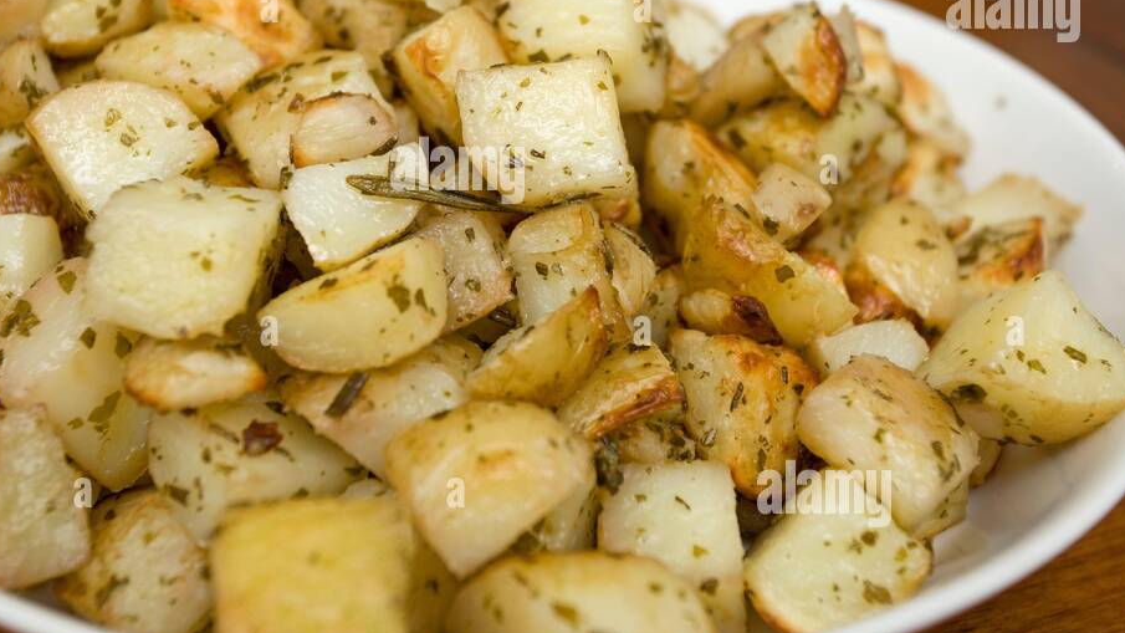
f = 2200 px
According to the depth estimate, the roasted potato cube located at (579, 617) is 34.6cm from the camera.
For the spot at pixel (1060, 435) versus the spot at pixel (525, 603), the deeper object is the spot at pixel (1060, 435).
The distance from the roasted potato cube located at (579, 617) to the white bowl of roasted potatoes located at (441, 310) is 6.3cm.
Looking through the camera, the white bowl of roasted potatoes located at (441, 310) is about 38.3cm away.
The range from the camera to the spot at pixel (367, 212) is 39.1cm.
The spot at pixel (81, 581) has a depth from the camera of 37.1cm.
